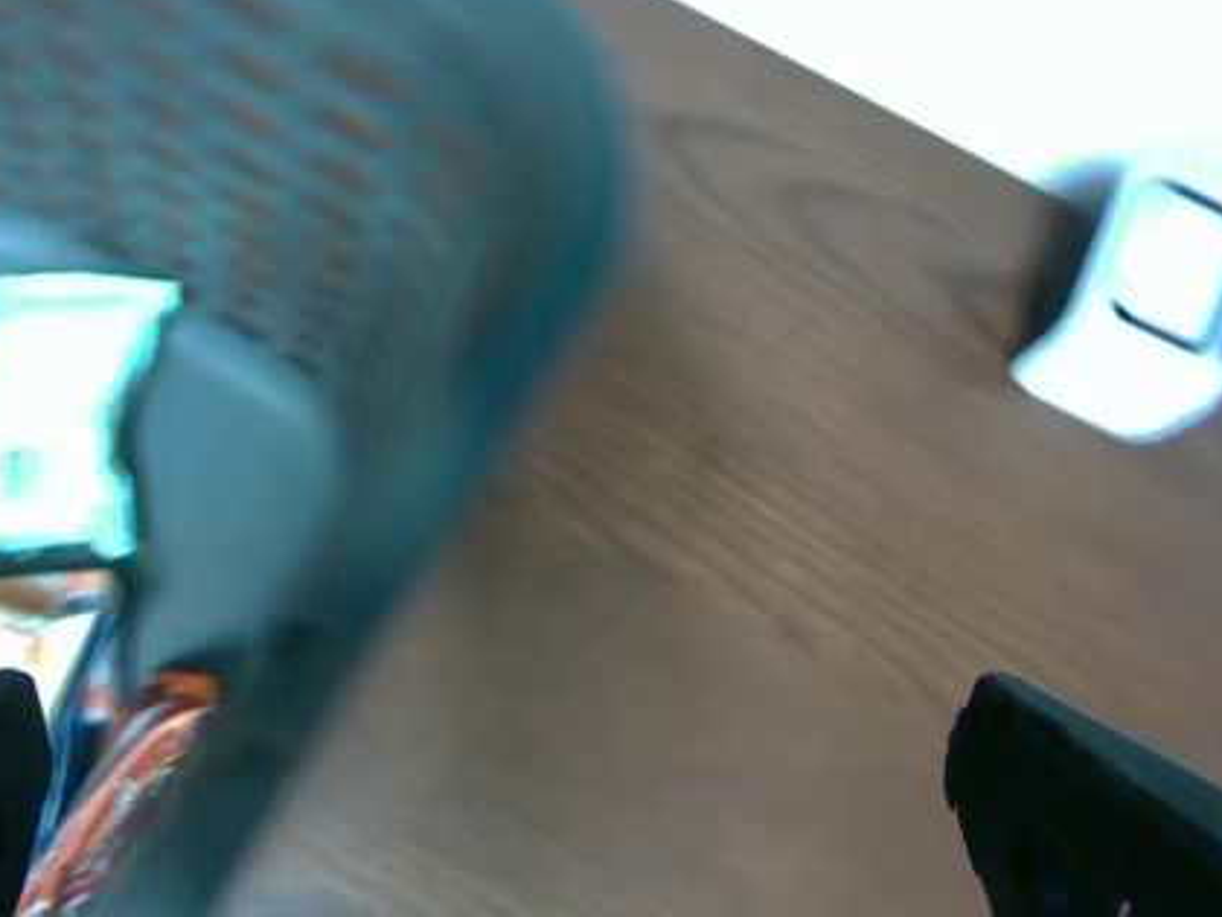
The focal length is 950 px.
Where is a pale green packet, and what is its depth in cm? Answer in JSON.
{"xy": [36, 493], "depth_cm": 37.3}
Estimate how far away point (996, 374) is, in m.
0.543
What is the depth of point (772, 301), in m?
0.531
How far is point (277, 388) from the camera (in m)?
0.424
